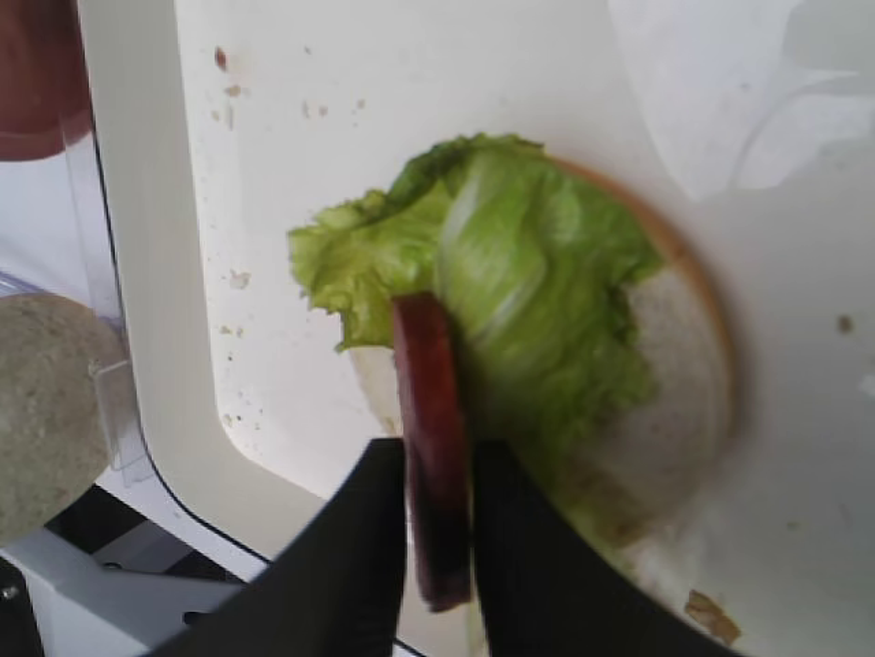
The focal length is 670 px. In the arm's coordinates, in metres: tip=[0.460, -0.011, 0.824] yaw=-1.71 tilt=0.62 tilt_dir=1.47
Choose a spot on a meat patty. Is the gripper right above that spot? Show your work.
Meat patty: at (434, 438)
Going straight down, the gripper lands at: (561, 382)
Offset right in the image: about 0.004 m
Offset up in the image: about 0.019 m, ignoring height (the point only appears below the landing spot because of the viewpoint)
Image right, in the arm's axes = (cos(yaw), sin(yaw)) = (cos(-1.71), sin(-1.71)) = (-0.139, -0.990)
Image up, in the arm's axes = (-sin(yaw), cos(yaw)) = (0.990, -0.139)
Move = offset right * image right + offset up * image up = 0.004 * (-0.139, -0.990) + 0.019 * (0.990, -0.139) = (0.018, -0.007) m
Goal = tip + move = (0.460, -0.011) + (0.018, -0.007) = (0.478, -0.018) m
Distance to move = sqrt(0.018^2 + (-0.007)^2) = 0.019 m
Lined up (within 0.02 m)? 0.019 < 0.02, so yes
